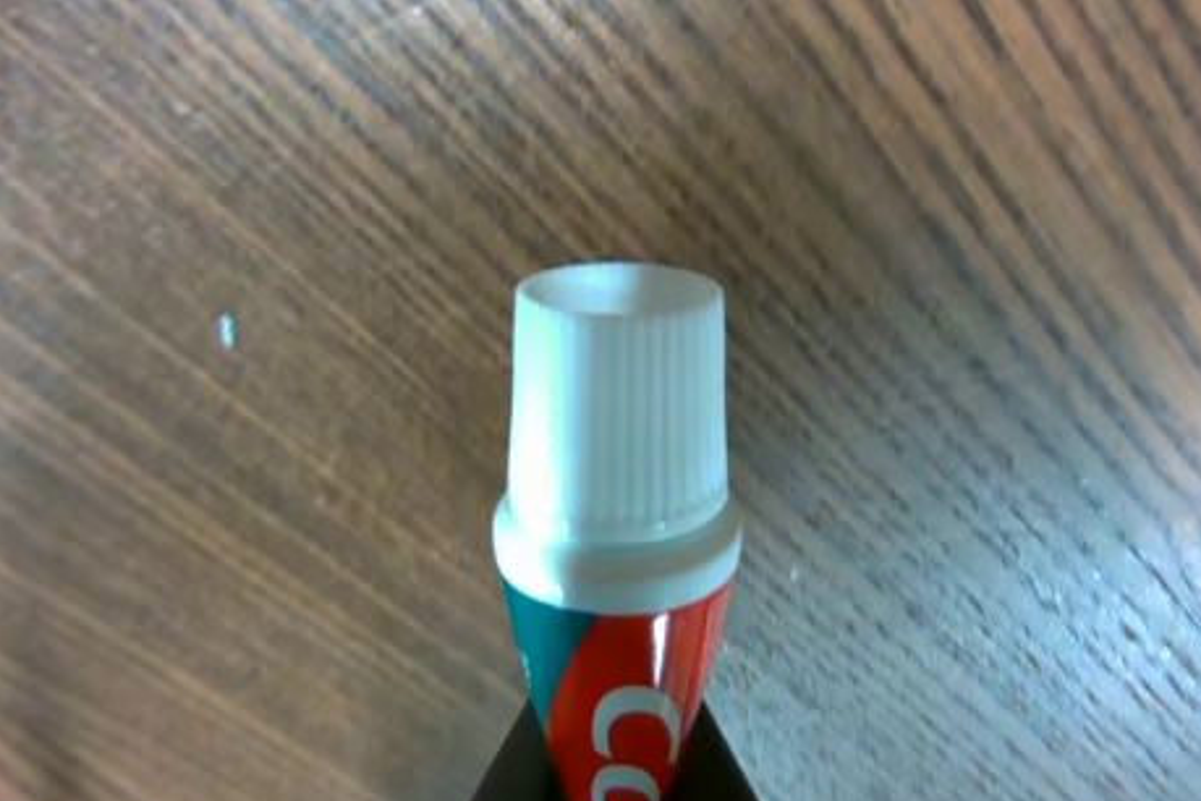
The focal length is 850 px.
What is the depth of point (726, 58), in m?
0.070
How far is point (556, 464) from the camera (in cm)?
6.4
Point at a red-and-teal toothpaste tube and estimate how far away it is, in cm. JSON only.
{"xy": [613, 516], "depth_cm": 6.4}
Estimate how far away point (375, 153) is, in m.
0.074
